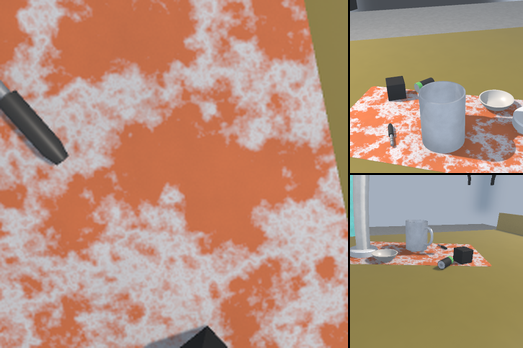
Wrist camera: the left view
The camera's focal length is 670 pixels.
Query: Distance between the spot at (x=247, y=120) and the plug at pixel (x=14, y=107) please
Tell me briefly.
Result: As the crow flies, the spot at (x=247, y=120) to the plug at pixel (x=14, y=107) is 10.2 centimeters.
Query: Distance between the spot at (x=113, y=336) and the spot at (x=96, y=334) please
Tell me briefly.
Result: As the crow flies, the spot at (x=113, y=336) to the spot at (x=96, y=334) is 0.8 centimeters.
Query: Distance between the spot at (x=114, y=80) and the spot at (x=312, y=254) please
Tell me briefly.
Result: As the crow flies, the spot at (x=114, y=80) to the spot at (x=312, y=254) is 12.3 centimeters.
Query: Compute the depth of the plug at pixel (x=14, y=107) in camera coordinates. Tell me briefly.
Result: The plug at pixel (x=14, y=107) lies at roughly 31.5 centimeters from the camera.
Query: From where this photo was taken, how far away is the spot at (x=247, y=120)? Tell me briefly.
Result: The spot at (x=247, y=120) sits 31.2 centimeters from the camera.
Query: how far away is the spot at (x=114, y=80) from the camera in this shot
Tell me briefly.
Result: The camera sees the spot at (x=114, y=80) at a depth of 31.8 centimeters.
